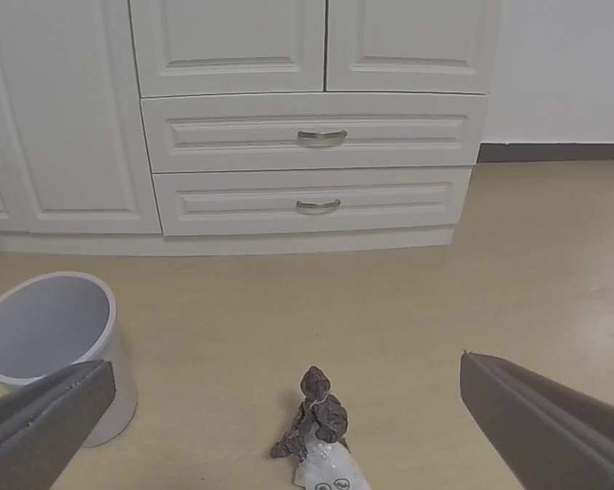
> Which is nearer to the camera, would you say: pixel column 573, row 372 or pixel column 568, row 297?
pixel column 573, row 372
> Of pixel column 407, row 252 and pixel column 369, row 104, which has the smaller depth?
pixel column 369, row 104
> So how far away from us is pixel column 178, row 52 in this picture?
67.2cm
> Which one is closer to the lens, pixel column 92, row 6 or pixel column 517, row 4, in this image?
pixel column 92, row 6
